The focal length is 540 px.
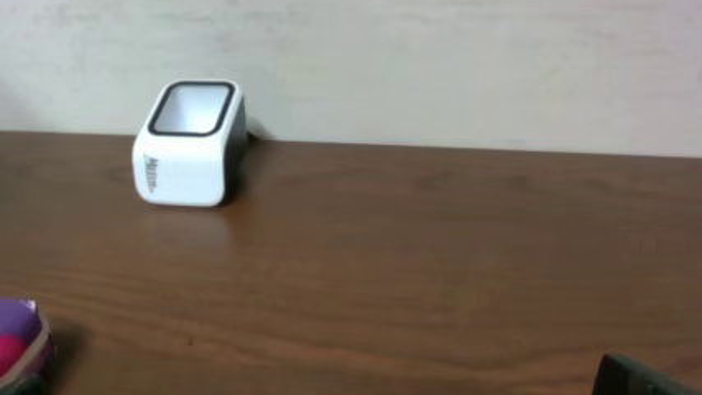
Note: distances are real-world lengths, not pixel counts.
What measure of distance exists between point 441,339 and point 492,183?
0.233 m

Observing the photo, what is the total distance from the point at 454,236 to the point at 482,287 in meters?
0.069

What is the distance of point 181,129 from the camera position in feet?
1.619

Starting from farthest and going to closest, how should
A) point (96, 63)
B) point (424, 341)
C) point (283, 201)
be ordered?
point (96, 63) → point (283, 201) → point (424, 341)

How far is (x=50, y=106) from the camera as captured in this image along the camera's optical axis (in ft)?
2.118

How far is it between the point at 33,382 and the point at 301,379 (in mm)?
240

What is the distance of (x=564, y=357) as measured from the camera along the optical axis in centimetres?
33.0

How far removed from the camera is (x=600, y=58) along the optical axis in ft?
1.803

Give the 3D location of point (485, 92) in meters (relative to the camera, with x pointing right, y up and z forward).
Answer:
(0.141, 0.110, 0.579)

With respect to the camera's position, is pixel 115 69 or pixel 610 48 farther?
pixel 115 69

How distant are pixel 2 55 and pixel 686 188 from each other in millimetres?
761

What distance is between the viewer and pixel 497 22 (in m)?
0.544

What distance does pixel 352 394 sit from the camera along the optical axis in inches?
11.89

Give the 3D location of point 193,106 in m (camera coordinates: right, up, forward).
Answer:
(-0.154, 0.089, 0.513)

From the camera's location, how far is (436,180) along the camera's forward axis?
539 mm

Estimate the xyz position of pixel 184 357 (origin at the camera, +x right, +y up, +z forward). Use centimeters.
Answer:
(-10.4, -10.0, 32.3)

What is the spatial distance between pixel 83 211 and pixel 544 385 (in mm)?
414

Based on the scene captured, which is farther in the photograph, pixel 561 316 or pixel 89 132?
pixel 89 132

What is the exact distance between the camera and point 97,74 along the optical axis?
61.8 cm

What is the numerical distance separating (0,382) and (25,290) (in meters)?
0.141

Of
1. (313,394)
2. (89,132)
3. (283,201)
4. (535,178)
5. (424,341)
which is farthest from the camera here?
(89,132)

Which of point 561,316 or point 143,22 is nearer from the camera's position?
point 561,316

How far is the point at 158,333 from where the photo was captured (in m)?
0.342
